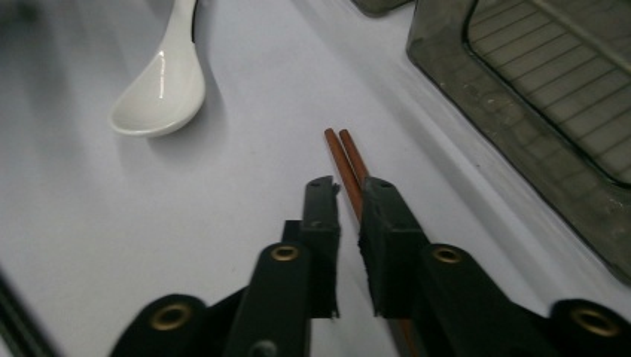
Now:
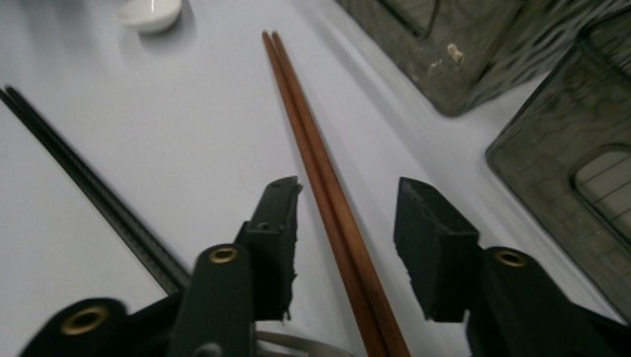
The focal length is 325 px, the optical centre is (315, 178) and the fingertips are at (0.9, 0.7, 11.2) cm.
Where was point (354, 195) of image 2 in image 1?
out of view
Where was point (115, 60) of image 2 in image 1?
[111, 172]
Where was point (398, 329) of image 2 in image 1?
out of view
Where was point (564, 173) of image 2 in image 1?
out of view
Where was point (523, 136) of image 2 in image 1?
out of view
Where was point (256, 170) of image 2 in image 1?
out of view
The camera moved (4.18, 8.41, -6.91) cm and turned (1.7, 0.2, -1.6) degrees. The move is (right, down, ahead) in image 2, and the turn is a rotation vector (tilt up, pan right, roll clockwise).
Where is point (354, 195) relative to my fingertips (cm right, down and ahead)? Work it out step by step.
Same point in image 1: out of view, so can't triangulate
Estimated depth ≈ 16.9 cm
Right of the camera = (x - centre x) · depth / focal length = (354 - 315) · 16.9 / 325 = 2.0 cm
Down from the camera = (y - centre y) · depth / focal length = (195 - 178) · 16.9 / 325 = 0.9 cm
From the fingertips = (right, down, depth) - fingertips = (2.0, 0.9, 16.9) - (0.9, 0.7, 11.2) = (1.1, 0.2, 5.7) cm
If I closed now, would that point be between the fingertips? no
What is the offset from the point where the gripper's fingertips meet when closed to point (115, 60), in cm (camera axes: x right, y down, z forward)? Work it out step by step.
Same point in image 1: (111, 172)
Lens distortion: small
Without the rotation = (111, 172) rotated by (-1.7, -0.2, 1.6) degrees = (110, 176)
Shift in y = 176 - 60 = 116 px
Pixels from centre = 176 - 178 = -2 px
Depth = (focal length · move down - pixels from centre · move ahead) / shift = (325 · 8.41 - (-2) · (-6.91)) / 116 = (2733.25 - 13.82) / 116 = 2719.43 / 116 = 23.4 cm
Right of the camera ≈ -14.6 cm
Down from the camera ≈ -8.6 cm
From the fingertips = (right, down, depth) - fingertips = (-14.6, -8.6, 23.4) - (0.9, 0.7, 11.2) = (-15.5, -9.3, 12.2) cm
If I closed now, would that point be between the fingertips? no
